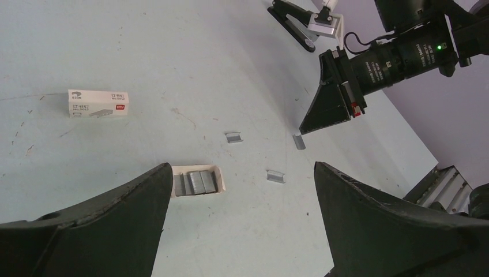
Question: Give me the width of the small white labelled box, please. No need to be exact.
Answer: About 1 inch

